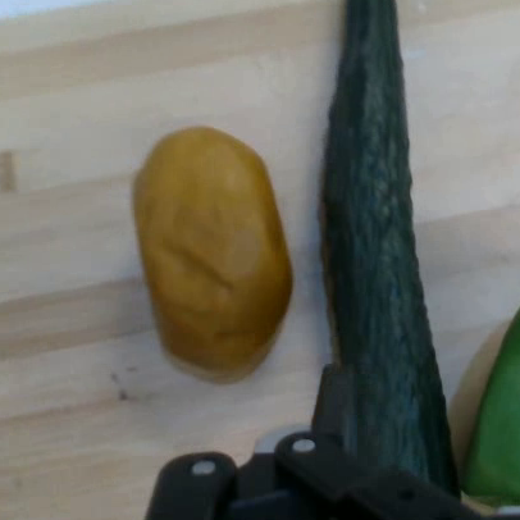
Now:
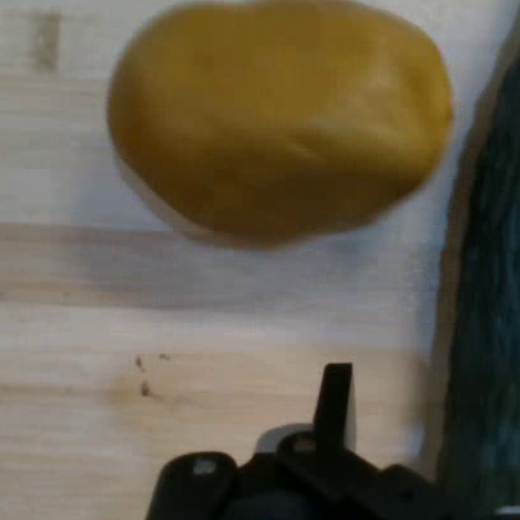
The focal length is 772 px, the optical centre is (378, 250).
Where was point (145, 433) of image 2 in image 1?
[128, 426]
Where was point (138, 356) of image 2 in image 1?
[113, 373]
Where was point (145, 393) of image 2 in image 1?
[123, 398]
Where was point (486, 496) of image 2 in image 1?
[368, 388]
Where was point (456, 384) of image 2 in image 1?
[339, 325]
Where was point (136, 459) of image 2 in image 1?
[125, 446]
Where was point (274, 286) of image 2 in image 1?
hidden
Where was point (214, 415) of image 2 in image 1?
[177, 401]
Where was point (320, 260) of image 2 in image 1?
hidden
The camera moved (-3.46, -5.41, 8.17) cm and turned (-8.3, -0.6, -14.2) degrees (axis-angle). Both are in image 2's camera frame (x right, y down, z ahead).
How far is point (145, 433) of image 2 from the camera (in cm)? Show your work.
Same point in image 1: (128, 426)
Lens distortion: small
Corrected for the turn = (128, 426) rotated by (8.3, 0.6, 14.2) degrees = (120, 248)
Disparity in y = 248 - 433 = -185 px
Pixels from centre = 248 - 250 = -2 px
Depth = (focal length * move down - pixels from centre * move ahead) / disparity = (772 * (-5.41) - (-2) * 8.17) / (-185) = (-4176.52 - (-16.34)) / (-185) = -4160.18 / (-185) = 22.5 cm
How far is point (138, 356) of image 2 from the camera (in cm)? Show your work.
Same point in image 1: (113, 373)
Lens distortion: small
Corrected for the turn = (113, 373) rotated by (8.3, 0.6, 14.2) degrees = (115, 194)
Disparity in y = 194 - 356 = -162 px
Pixels from centre = 194 - 250 = -56 px
Depth = (focal length * move down - pixels from centre * move ahead) / disparity = (772 * (-5.41) - (-56) * 8.17) / (-162) = (-4176.52 - (-457.52)) / (-162) = -3719 / (-162) = 23.0 cm
